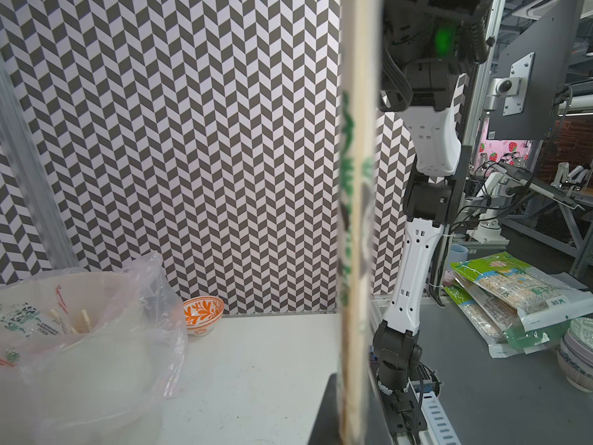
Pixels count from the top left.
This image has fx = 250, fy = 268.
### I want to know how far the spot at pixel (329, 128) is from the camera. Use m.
0.597 m

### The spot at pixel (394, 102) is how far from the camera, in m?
0.263 m

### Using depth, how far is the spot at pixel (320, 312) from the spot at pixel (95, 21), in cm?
74.3 cm

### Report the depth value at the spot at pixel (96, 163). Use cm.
62.9 cm

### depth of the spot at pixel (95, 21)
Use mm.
548 mm

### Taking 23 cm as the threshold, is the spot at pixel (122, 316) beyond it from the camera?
Yes

